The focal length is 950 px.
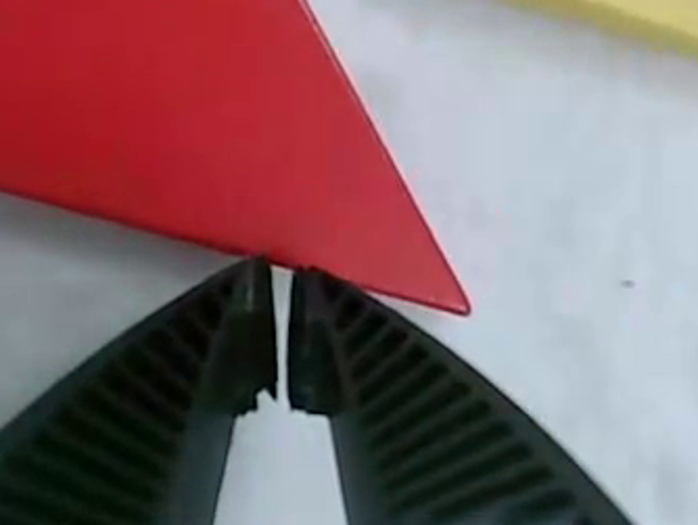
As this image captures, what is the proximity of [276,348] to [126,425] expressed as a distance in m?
0.027

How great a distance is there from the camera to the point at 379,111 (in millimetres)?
141

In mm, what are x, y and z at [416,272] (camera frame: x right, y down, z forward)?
(10, 1, 135)

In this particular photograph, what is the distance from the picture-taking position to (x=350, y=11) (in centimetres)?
13.9

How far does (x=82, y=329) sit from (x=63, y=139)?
0.028m

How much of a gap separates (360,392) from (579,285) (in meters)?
0.056

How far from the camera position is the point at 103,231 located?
133 millimetres

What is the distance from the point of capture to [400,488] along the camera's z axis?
93 millimetres

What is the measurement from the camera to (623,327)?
0.498 feet

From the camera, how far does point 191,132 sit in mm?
125

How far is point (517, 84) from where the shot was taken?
14.5 centimetres

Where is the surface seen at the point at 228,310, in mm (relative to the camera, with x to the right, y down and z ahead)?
(-15, 6, 118)

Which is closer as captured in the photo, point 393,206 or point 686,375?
point 393,206

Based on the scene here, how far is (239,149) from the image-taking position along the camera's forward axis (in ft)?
0.417

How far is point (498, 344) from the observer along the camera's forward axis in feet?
0.483

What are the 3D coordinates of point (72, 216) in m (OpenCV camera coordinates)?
(-0.039, -0.006, 0.132)

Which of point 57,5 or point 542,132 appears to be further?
point 542,132

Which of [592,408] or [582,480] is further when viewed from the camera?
[592,408]

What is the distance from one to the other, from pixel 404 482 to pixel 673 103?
0.087 meters

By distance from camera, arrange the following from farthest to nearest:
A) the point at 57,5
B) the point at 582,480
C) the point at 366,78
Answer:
the point at 366,78 → the point at 57,5 → the point at 582,480

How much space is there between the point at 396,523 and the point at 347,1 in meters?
0.080

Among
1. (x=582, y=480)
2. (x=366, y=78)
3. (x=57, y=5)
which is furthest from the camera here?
(x=366, y=78)

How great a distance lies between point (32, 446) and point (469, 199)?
75 mm
